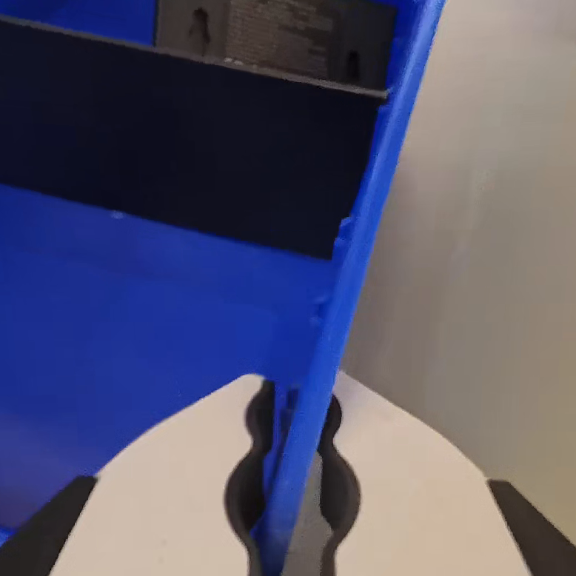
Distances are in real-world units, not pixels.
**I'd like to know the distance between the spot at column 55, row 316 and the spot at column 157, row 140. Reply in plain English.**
Measured in 3D, the distance from the spot at column 55, row 316 to the spot at column 157, row 140 is 7.5cm.

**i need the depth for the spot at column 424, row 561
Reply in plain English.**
Seen from the camera, the spot at column 424, row 561 lies at a depth of 7.3cm.

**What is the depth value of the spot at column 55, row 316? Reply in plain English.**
The spot at column 55, row 316 lies at roughly 22.9cm from the camera.

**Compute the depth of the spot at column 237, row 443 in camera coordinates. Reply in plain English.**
The distance from the camera to the spot at column 237, row 443 is 9.9cm.

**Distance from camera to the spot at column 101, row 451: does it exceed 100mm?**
Yes

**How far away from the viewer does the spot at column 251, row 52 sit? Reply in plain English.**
The spot at column 251, row 52 appears at a camera distance of 23.3cm.

